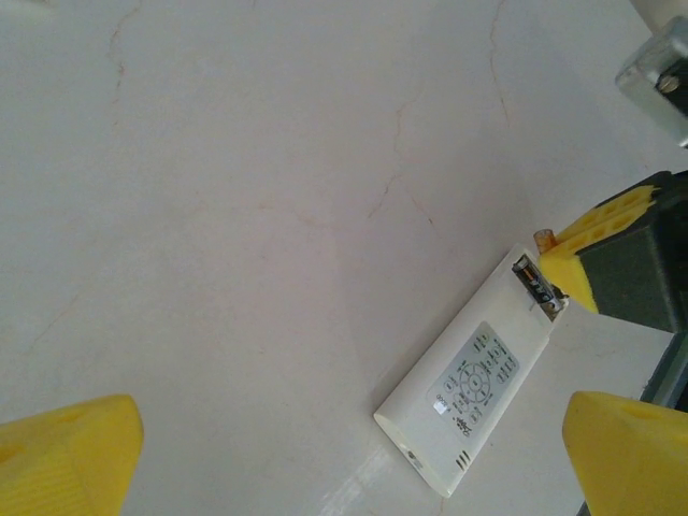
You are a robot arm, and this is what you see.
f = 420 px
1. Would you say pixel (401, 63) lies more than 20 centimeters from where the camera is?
Yes
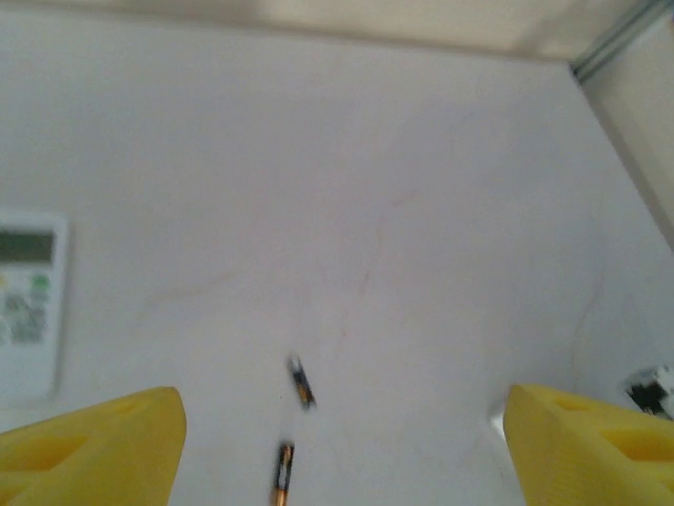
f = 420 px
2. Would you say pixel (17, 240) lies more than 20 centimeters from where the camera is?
Yes
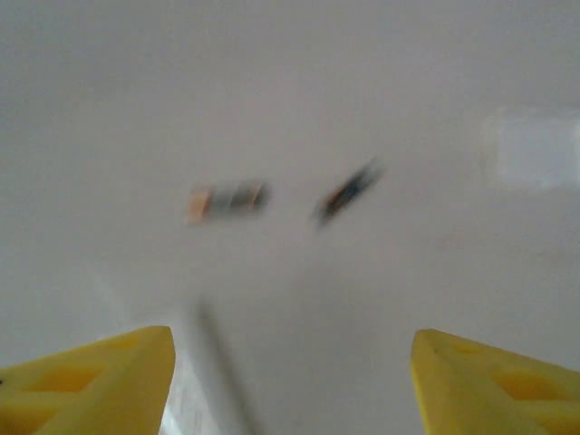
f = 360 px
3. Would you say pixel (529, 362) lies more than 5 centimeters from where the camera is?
Yes
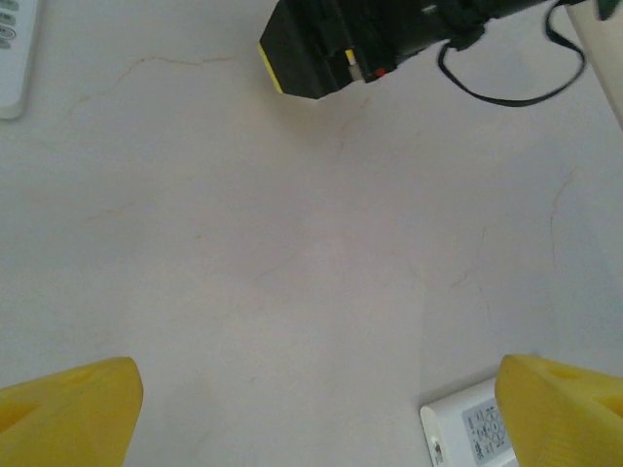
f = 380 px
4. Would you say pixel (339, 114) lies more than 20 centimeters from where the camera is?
Yes
